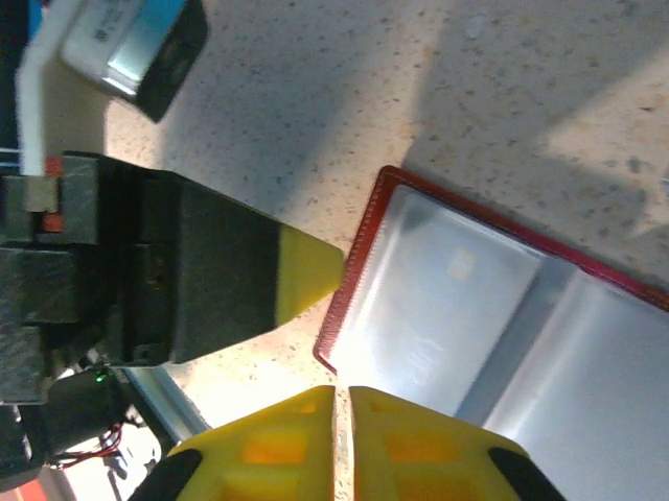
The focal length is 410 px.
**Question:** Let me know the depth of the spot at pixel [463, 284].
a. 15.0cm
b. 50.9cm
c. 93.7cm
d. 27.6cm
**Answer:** a

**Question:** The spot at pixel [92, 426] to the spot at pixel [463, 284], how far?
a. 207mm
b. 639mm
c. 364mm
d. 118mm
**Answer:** c

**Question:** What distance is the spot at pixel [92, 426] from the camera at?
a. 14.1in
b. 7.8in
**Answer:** a

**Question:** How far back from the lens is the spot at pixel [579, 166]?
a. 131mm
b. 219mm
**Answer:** a

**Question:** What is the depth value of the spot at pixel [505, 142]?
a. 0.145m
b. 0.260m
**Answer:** a

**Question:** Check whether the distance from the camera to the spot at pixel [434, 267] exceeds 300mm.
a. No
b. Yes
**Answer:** a

